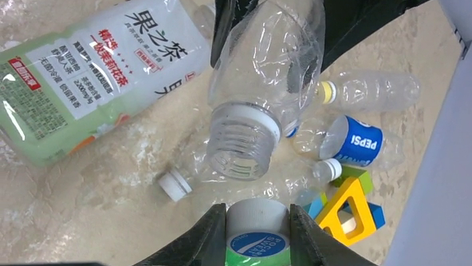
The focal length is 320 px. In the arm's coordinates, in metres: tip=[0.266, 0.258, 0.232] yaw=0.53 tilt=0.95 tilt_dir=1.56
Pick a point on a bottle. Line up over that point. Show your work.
Bottle: at (75, 82)
Going straight down, the gripper lands at: (258, 212)
Offset right in the image: about -0.060 m
Offset up in the image: about 0.075 m
Image right, in the arm's axes = (cos(yaw), sin(yaw)) = (cos(0.53), sin(0.53)) = (0.863, 0.506)
Image up, in the arm's axes = (-sin(yaw), cos(yaw)) = (-0.506, 0.863)
Move = offset right * image right + offset up * image up = -0.060 * (0.863, 0.506) + 0.075 * (-0.506, 0.863) = (-0.090, 0.034) m
New position = tip + move = (0.266, 0.258) + (-0.090, 0.034) = (0.176, 0.292) m
Distance to move = sqrt((-0.090)^2 + 0.034^2) = 0.096 m
Lined up already (within 0.02 m)? 0.096 >= 0.02, so no
